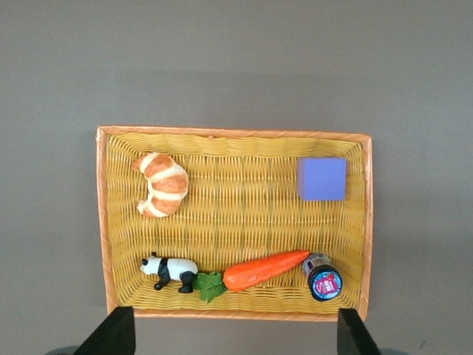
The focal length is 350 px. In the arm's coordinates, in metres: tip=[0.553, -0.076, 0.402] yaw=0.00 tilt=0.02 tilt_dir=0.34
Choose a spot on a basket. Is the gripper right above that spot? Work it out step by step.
Basket: at (241, 212)
Where the gripper would land: (246, 217)
Error right in the image ≈ -0.007 m
Error up in the image ≈ 0.007 m
Image right, in the arm's axes = (cos(yaw), sin(yaw)) = (cos(0.00), sin(0.00)) = (1.000, 0.000)
Image up, in the arm's axes = (-sin(yaw), cos(yaw)) = (0.000, 1.000)
Move = error right × image right + error up × image up = -0.007 × (1.000, 0.000) + 0.007 × (0.000, 1.000) = (-0.007, 0.007) m
Goal = tip + move = (0.553, -0.076) + (-0.007, 0.007) = (0.546, -0.069) m
Length of the move = √((-0.007)² + 0.007²) = 0.010 m
Lined up (within 0.02 m)? 0.010 < 0.02, so yes
